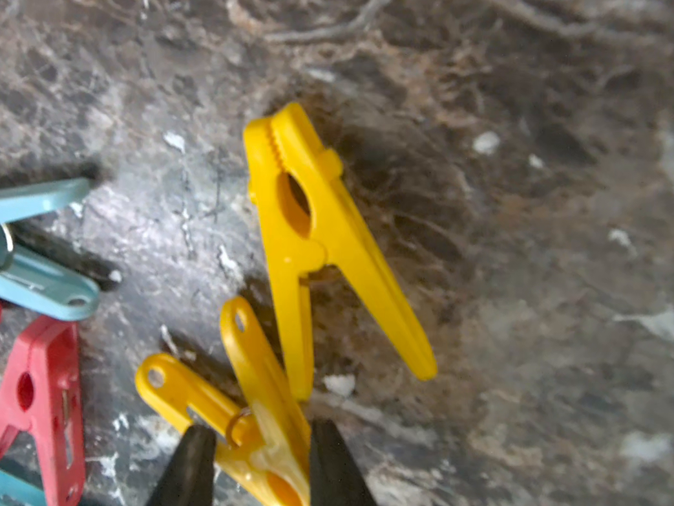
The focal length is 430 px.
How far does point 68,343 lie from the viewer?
103mm

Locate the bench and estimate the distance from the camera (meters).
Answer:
(581,151), 0.084 meters

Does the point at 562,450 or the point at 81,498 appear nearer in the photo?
the point at 562,450

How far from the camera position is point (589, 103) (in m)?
0.08

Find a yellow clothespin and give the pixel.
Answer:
[265,459]

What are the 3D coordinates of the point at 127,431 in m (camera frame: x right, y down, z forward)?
(-0.059, 0.046, 0.118)

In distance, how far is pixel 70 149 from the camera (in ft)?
0.29

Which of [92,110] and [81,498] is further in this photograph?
[81,498]

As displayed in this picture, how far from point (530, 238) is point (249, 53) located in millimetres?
63

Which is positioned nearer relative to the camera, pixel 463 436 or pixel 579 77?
pixel 579 77

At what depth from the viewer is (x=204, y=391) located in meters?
0.10

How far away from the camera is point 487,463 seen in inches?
4.37

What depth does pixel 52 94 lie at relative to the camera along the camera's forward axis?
8.3 cm

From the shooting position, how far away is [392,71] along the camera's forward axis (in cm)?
8.0

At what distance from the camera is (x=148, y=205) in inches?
3.63

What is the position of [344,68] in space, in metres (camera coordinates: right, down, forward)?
(0.001, -0.032, 0.080)

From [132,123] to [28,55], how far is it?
27mm

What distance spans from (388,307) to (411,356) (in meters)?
0.01

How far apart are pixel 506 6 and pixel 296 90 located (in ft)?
0.12
